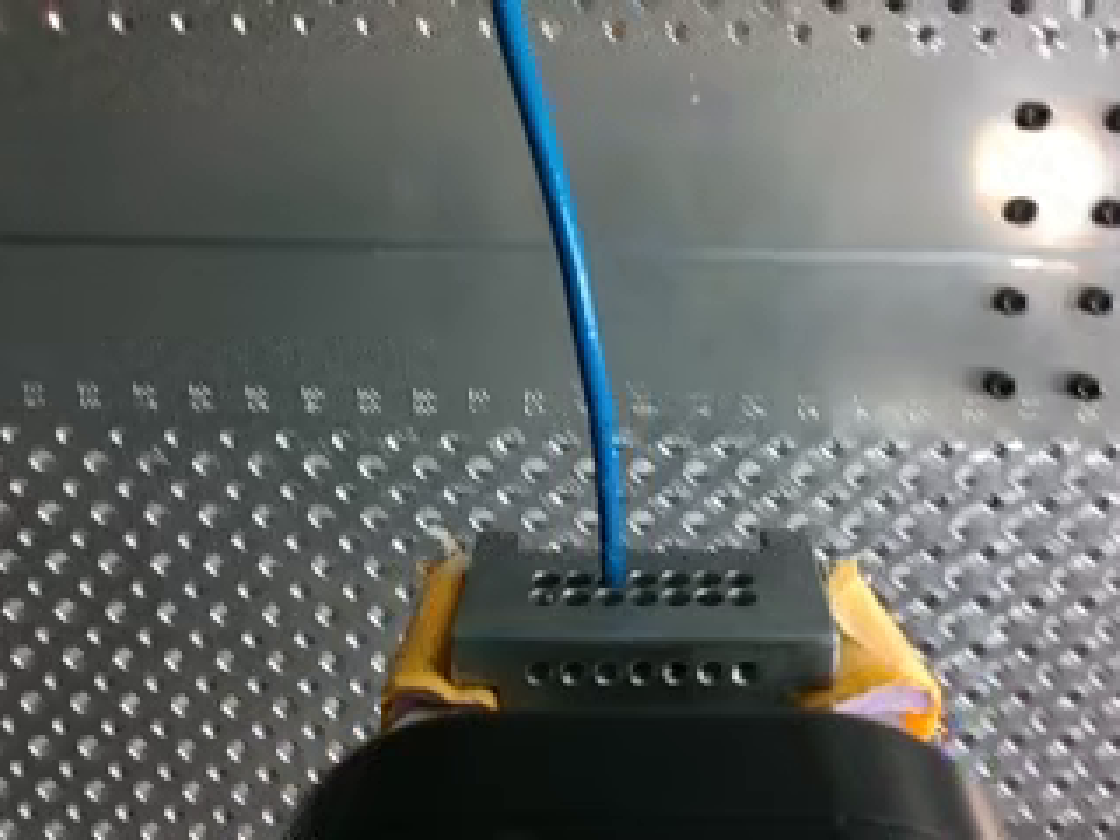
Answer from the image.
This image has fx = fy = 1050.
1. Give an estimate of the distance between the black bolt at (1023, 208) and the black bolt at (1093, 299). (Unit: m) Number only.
0.041
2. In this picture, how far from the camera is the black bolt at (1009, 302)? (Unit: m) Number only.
0.364
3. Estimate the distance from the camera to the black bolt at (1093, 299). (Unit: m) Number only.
0.365
